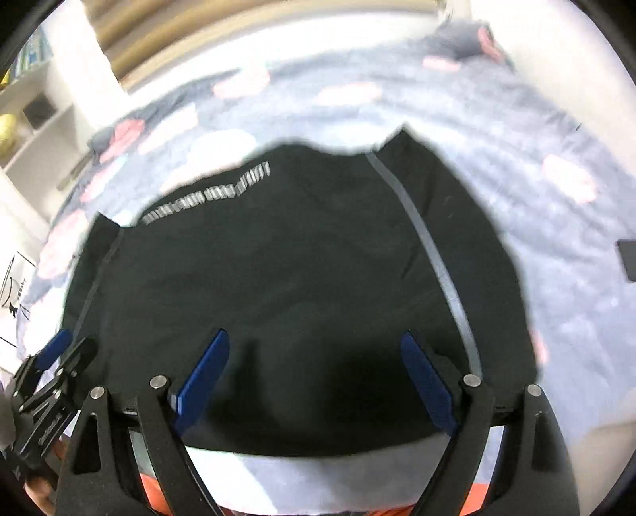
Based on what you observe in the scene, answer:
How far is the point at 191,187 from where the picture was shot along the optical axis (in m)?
0.243

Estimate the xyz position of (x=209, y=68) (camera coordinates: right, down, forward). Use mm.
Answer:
(-442, -803, 682)

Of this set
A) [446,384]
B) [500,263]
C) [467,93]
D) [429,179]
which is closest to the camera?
[446,384]

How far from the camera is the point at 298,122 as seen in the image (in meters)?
0.449

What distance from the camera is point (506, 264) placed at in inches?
5.27

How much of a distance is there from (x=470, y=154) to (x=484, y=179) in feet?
0.197

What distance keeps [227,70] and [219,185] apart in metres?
0.901

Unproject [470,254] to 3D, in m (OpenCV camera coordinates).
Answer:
(0.106, -0.007, 0.146)

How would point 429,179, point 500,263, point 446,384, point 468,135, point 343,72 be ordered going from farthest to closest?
point 343,72 → point 468,135 → point 429,179 → point 500,263 → point 446,384

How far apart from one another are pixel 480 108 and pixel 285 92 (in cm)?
51.1

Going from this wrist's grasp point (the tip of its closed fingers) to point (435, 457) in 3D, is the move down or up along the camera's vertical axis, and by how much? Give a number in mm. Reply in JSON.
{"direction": "down", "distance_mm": 107}

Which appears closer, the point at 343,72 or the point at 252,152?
the point at 252,152

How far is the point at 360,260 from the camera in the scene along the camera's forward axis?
166 mm

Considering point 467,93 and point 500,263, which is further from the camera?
point 467,93

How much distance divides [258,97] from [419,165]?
61.0 centimetres

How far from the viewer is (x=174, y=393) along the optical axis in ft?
0.197

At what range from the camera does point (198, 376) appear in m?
0.076

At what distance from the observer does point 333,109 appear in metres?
0.451

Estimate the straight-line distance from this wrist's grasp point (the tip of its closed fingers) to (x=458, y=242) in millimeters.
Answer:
114

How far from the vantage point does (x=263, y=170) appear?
0.714 feet

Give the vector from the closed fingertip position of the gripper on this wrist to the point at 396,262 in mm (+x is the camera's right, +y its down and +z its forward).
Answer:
(53, -37, 32)

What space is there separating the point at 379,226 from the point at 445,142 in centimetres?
28.2

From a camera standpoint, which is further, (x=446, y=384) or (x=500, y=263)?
(x=500, y=263)

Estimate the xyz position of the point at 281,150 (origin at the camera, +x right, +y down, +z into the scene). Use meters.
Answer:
(-0.038, -0.118, 0.233)

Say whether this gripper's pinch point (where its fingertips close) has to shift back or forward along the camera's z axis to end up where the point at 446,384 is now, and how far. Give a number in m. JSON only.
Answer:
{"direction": "back", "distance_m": 0.062}

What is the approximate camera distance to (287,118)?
467 millimetres

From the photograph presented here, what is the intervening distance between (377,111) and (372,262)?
406 millimetres
